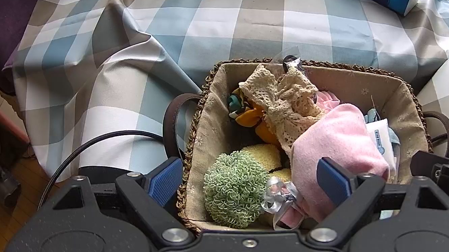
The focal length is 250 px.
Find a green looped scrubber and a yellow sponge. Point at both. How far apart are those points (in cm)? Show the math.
Green looped scrubber: pixel (235, 181), depth ≈ 19.3 cm
Yellow sponge: pixel (265, 154), depth ≈ 26.2 cm
Difference across the image ≈ 2.9 cm
Depth difference = 26.2 − 19.3 = 6.9 cm
Straight-line distance = √(difference across the image² + depth difference²) = √(2.9² + 6.9²) = 7.5 cm
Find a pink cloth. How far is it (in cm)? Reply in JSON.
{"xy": [341, 137], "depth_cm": 18.0}
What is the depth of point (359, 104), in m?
0.29
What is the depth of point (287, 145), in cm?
24.3
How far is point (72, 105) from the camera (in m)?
0.27
